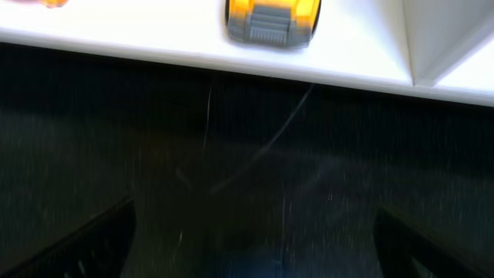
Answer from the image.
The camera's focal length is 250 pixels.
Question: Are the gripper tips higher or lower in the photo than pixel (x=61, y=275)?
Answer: Higher.

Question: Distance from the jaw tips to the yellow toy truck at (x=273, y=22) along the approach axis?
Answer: 0.099 m.

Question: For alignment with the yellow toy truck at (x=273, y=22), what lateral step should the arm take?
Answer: 0.013 m right.

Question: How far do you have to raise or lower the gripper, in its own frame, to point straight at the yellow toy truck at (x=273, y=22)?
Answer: 0.070 m up.

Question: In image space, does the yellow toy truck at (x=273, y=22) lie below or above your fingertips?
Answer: Above.

